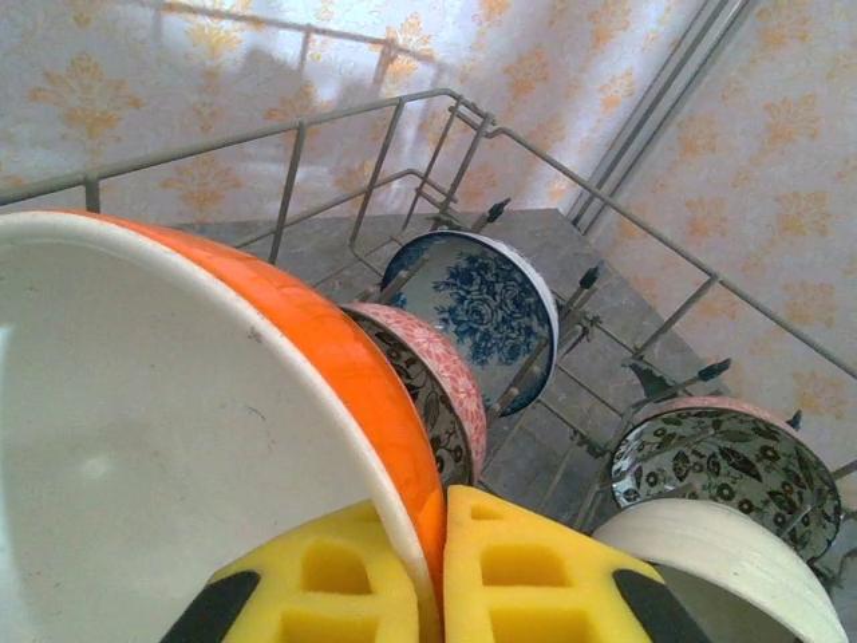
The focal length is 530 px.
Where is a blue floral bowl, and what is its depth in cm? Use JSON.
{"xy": [477, 291], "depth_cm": 34.6}
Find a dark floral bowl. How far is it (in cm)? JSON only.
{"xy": [721, 449], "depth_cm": 33.8}
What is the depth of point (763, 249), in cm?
56.2
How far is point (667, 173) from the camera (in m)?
0.631
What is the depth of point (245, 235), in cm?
43.8
